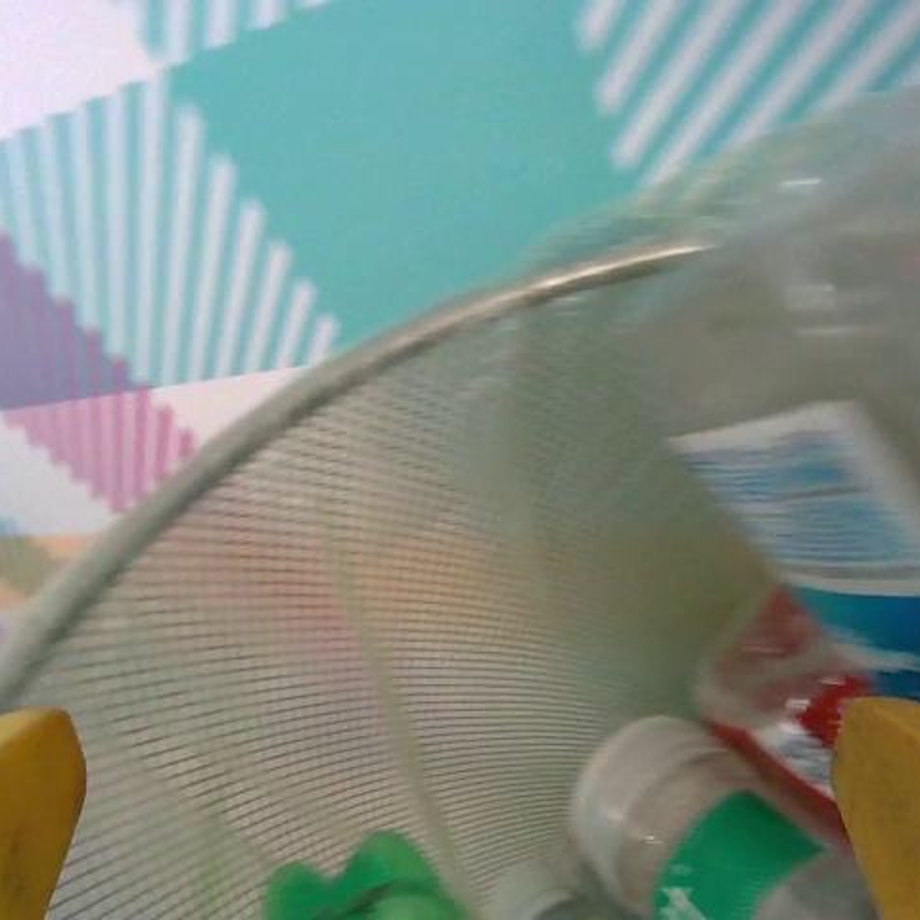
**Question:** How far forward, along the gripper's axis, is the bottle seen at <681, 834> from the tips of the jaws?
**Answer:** About 1.4 inches

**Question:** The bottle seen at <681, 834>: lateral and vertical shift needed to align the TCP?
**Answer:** 1.8 inches right, then 2.5 inches down

